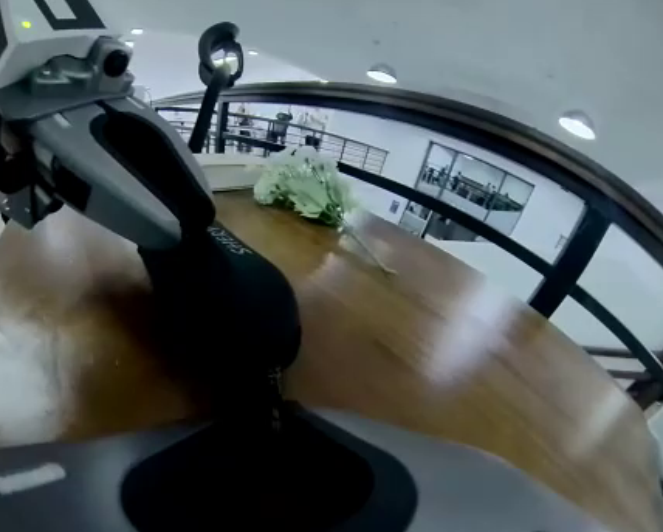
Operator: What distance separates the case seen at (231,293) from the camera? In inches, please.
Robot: Around 4.2 in.
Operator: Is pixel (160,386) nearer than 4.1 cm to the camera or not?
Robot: no
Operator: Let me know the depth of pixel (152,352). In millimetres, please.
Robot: Roughly 103 mm from the viewpoint.
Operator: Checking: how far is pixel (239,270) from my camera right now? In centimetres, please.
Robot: I'd say 11.6 cm.
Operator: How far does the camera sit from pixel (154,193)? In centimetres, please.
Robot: The depth is 9.7 cm.
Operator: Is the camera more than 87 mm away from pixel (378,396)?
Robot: yes
